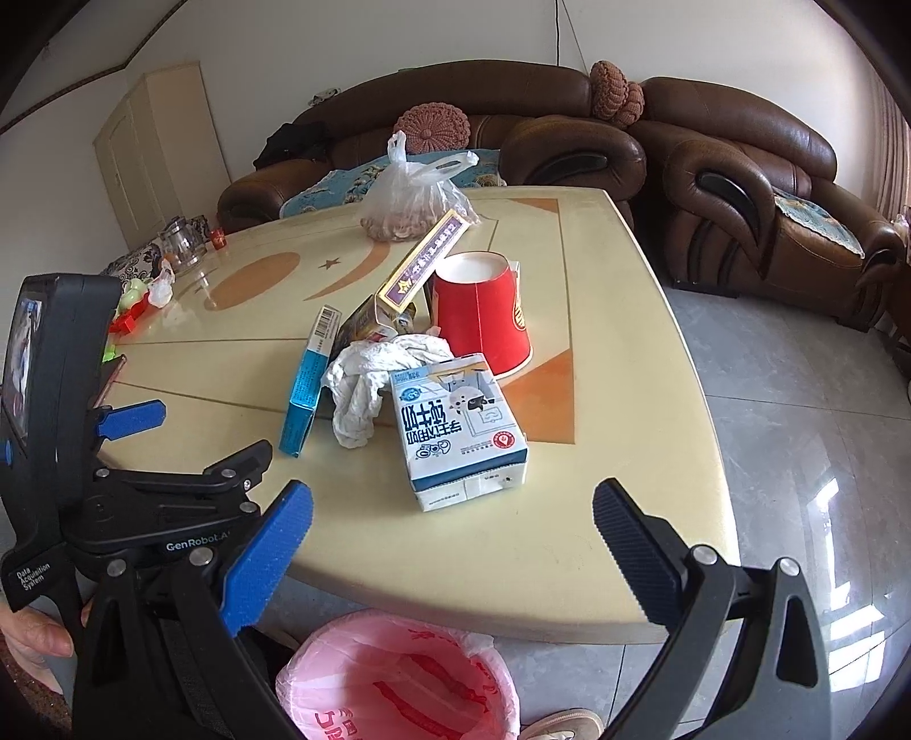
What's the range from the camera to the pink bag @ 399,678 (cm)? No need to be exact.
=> 44 cm.
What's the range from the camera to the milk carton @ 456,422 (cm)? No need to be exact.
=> 19 cm.
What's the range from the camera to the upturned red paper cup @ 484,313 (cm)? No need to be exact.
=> 23 cm.
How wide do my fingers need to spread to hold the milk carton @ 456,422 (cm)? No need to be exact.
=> Close to 6 cm.
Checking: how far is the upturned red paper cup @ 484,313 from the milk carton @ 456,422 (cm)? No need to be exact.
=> About 8 cm.
